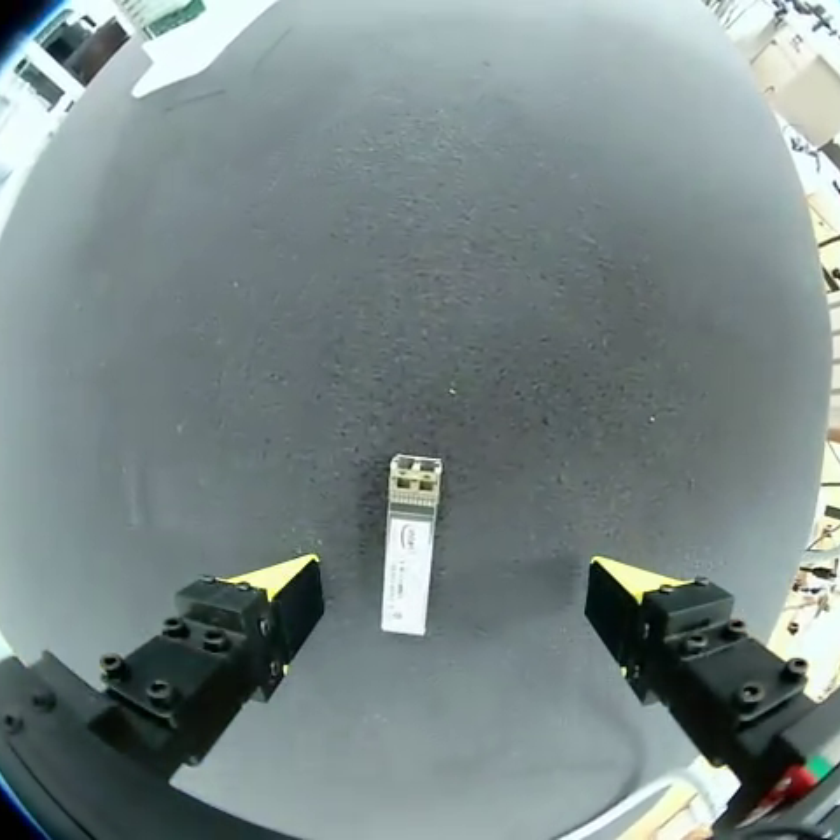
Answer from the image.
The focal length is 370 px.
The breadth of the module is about 1.4 cm.
